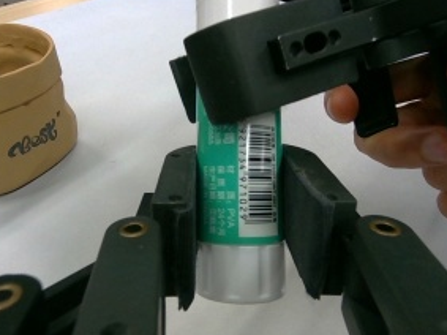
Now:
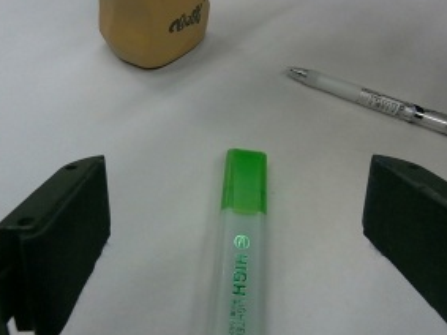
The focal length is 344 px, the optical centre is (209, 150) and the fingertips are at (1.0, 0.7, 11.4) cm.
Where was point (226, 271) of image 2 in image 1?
out of view
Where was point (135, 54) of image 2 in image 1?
out of view
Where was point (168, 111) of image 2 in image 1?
[5, 253]
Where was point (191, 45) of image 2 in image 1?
[51, 162]
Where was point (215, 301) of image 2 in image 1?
out of view
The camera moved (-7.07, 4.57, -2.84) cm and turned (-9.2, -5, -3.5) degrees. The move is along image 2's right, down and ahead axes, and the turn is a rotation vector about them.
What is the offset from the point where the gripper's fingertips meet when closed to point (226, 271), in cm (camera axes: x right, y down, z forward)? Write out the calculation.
Match in image 1: out of view, so can't triangulate
Estimated depth ~ 15.9 cm
Right of the camera = (x - centre x) * depth / focal length = (226 - 209) * 15.9 / 344 = 0.8 cm
Down from the camera = (y - centre y) * depth / focal length = (271 - 150) * 15.9 / 344 = 5.6 cm
From the fingertips = (right, down, depth) - fingertips = (0.8, 5.6, 15.9) - (1.0, 0.7, 11.4) = (-0.2, 4.9, 4.5) cm
Is that point where the fingertips would close? no
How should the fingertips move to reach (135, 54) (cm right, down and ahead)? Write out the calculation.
Match in image 1: out of view, so can't triangulate
Estimated depth ~ 24.3 cm
Right of the camera = (x - centre x) * depth / focal length = (135 - 209) * 24.3 / 344 = -5.2 cm
Down from the camera = (y - centre y) * depth / focal length = (54 - 150) * 24.3 / 344 = -6.8 cm
From the fingertips = (right, down, depth) - fingertips = (-5.2, -6.8, 24.3) - (1.0, 0.7, 11.4) = (-6.2, -7.5, 12.9) cm
Is that point where the fingertips would close? no
